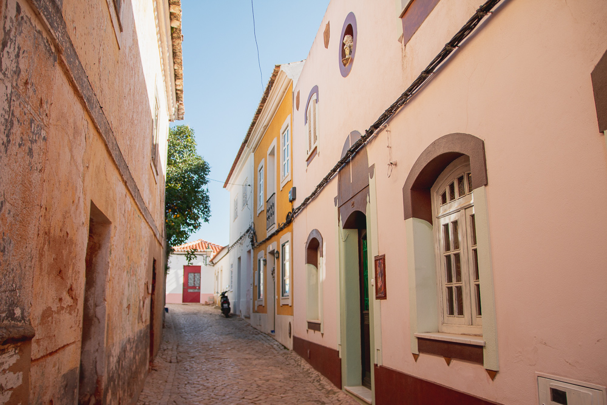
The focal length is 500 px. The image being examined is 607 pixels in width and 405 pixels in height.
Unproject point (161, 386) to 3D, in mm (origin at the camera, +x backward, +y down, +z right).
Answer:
(-8102, 2965, -2295)

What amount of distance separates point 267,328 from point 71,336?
11.5m

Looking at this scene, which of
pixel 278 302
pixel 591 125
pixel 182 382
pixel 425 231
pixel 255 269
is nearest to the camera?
pixel 591 125

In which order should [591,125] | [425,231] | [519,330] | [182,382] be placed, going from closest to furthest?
[591,125]
[519,330]
[425,231]
[182,382]

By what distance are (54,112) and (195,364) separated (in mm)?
8522

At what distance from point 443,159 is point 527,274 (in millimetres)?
1592

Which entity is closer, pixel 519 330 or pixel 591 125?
pixel 591 125

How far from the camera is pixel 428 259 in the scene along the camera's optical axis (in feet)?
16.8

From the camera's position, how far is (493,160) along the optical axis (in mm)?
3803

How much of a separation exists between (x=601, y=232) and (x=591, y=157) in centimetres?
43

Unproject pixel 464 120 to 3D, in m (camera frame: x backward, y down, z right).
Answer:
(-4.28, -0.70, 1.37)

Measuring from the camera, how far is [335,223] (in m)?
8.20

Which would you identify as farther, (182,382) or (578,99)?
(182,382)

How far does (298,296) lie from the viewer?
35.8 ft

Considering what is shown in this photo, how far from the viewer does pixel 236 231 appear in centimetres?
2216

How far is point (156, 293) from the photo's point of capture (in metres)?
11.1

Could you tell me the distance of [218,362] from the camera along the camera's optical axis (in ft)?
34.8

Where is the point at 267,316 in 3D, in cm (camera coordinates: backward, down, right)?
(-1445, 326, -104)

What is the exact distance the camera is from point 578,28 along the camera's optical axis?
3.00 m

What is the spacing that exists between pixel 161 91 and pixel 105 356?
691 centimetres

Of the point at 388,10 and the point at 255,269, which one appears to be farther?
the point at 255,269

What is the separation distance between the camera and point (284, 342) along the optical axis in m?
12.2

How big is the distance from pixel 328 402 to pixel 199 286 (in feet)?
102
